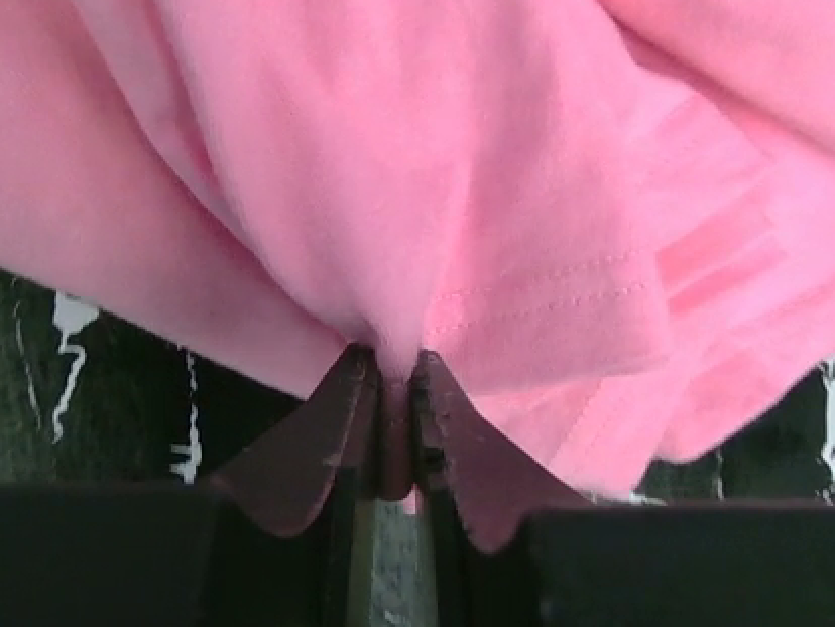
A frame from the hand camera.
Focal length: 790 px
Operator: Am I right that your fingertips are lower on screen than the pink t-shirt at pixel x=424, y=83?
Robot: Yes.
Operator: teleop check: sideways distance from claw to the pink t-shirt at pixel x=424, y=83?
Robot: Right: 0.2 in.
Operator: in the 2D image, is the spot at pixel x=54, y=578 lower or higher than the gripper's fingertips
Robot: Lower.
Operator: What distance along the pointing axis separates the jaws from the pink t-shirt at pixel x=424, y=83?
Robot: Approx. 1.1 in.
